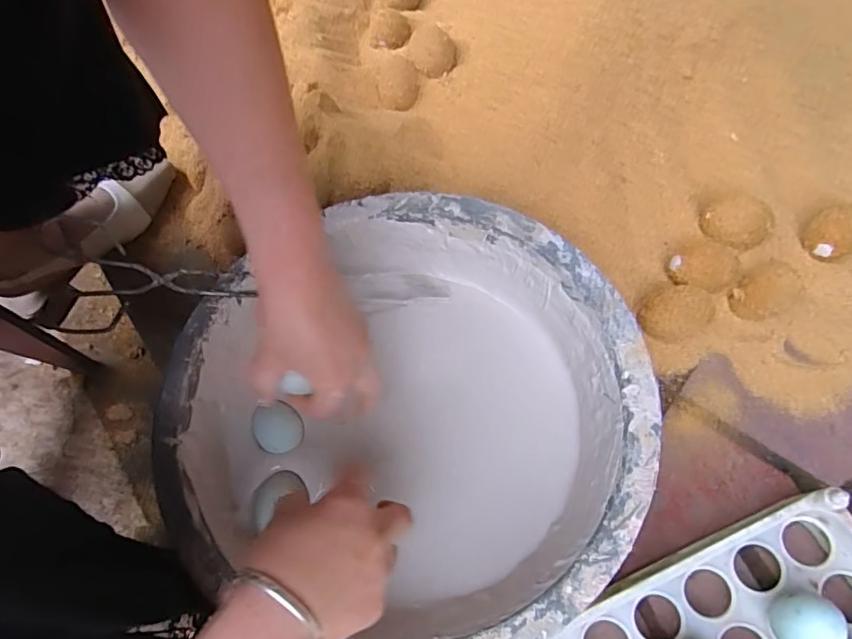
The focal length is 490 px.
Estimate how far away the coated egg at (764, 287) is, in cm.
47.7
